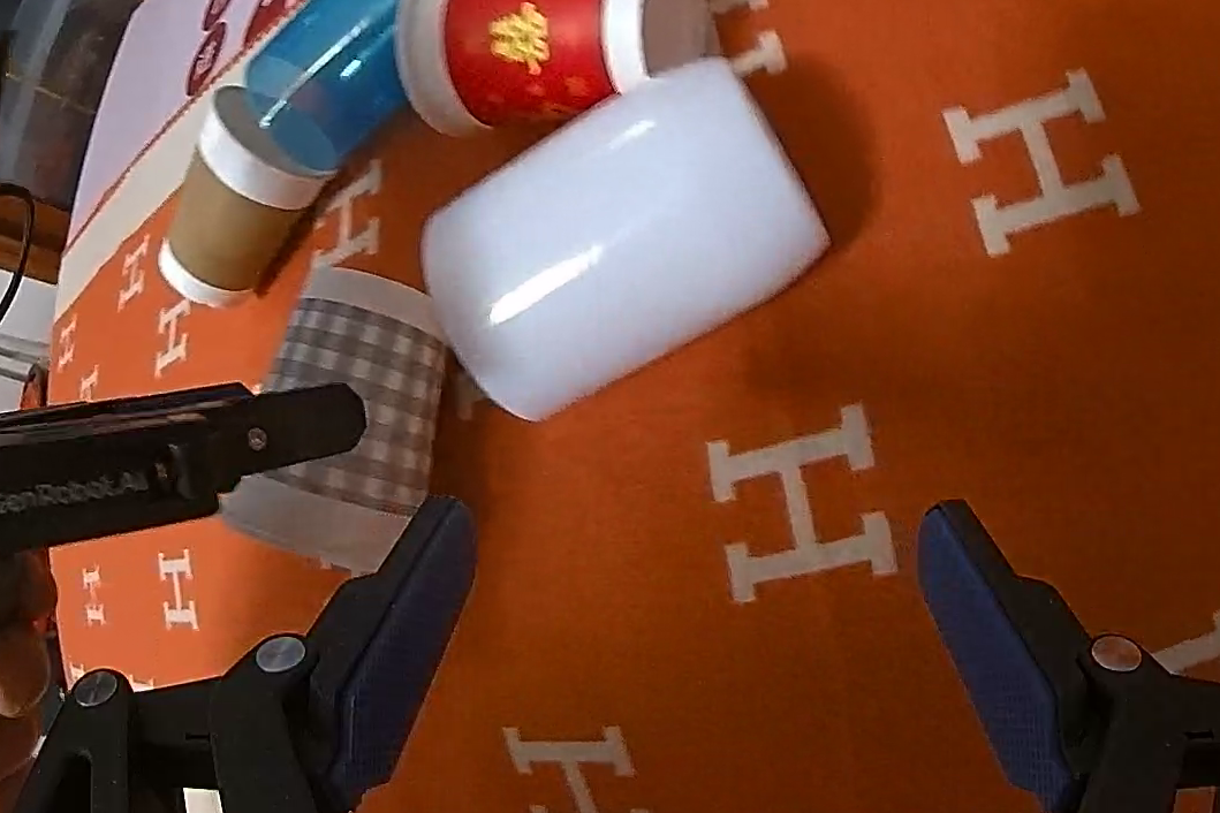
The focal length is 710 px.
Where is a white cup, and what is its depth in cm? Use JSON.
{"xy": [661, 214], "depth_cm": 16.2}
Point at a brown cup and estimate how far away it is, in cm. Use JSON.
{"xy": [245, 194], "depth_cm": 25.3}
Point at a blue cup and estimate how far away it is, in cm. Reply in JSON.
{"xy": [321, 84], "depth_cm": 24.6}
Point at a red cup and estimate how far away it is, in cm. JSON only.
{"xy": [507, 32], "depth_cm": 18.9}
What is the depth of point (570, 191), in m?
0.167
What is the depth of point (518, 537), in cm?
22.0
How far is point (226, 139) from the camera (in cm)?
24.0
